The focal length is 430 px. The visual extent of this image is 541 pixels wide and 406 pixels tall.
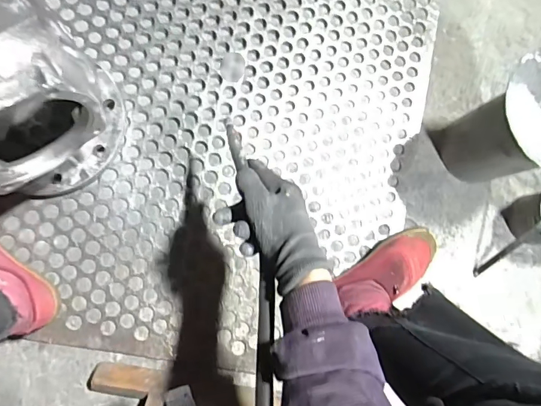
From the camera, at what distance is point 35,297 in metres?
0.563

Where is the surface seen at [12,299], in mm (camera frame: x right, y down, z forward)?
(-307, 116, 529)

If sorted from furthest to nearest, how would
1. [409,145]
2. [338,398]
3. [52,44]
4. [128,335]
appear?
1. [409,145]
2. [128,335]
3. [52,44]
4. [338,398]

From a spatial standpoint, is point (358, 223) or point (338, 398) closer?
point (338, 398)

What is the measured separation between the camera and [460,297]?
66.3 cm

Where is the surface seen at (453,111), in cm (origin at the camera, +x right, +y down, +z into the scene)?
(30.4, -15.2, 68.7)

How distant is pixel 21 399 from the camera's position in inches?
23.74

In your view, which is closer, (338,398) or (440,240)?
(338,398)

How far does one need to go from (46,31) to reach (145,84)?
0.768 feet

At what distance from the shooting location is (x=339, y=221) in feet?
2.176

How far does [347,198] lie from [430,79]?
247mm

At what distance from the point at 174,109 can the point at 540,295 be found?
0.648 metres

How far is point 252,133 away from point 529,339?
0.546 metres

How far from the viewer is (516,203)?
65.4 cm

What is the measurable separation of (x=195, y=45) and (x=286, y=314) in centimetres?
46.3

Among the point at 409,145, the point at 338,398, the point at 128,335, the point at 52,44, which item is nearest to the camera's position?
the point at 338,398

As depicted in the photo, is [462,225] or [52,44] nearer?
[52,44]

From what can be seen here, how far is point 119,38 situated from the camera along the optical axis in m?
0.662

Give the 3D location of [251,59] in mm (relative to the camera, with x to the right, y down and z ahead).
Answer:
(-29, -225, 670)

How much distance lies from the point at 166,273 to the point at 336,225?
0.871ft

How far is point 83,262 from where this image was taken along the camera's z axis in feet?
2.059

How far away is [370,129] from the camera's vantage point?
0.685 meters

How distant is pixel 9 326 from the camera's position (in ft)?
1.712
